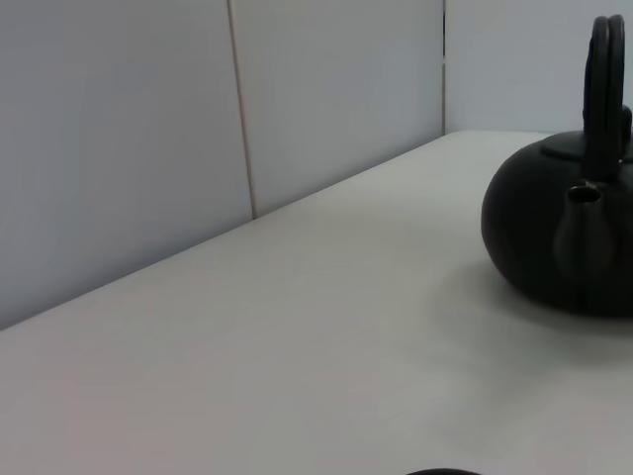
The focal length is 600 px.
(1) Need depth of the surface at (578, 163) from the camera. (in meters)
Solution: 0.318
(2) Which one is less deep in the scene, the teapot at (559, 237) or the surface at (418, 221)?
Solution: teapot at (559, 237)
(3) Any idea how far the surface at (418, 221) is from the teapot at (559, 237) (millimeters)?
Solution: 230
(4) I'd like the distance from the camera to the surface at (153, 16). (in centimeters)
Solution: 44.5
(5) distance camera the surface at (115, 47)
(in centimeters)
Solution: 42.4
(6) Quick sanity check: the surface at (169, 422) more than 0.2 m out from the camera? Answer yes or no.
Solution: yes
